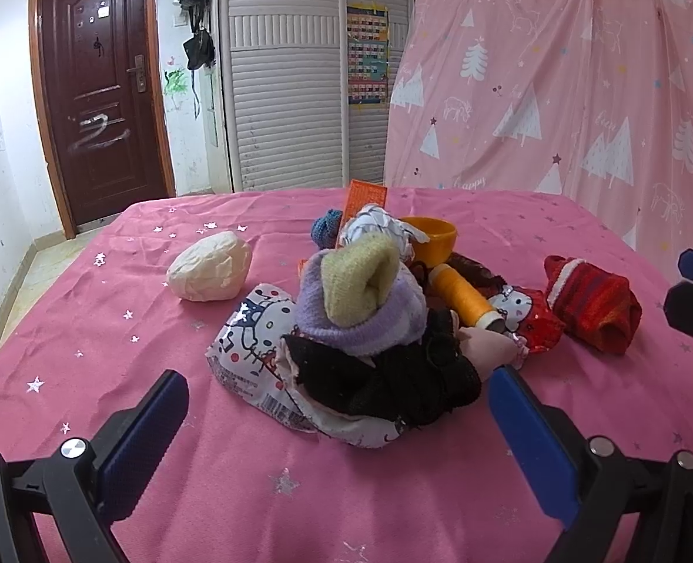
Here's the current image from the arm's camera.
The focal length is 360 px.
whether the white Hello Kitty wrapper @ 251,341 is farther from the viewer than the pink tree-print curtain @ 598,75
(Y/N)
N
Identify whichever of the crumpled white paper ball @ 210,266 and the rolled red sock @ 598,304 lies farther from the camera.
the crumpled white paper ball
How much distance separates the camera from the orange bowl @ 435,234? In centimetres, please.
20.5 cm
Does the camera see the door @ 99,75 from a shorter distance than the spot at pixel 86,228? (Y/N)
Y
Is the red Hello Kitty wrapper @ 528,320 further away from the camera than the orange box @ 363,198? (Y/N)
N
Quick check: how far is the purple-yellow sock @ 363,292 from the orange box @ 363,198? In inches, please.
4.3 in
